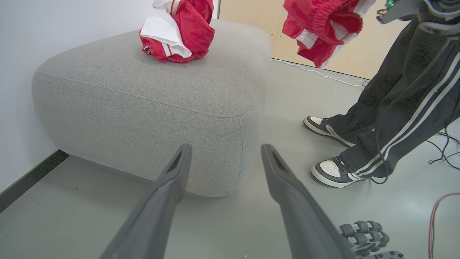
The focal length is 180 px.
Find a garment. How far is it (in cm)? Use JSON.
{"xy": [176, 33], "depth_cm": 36.7}
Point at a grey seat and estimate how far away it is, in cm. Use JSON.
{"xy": [127, 105], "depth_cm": 32.8}
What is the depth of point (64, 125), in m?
0.382
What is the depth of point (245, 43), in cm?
63.2
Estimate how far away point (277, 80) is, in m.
1.359
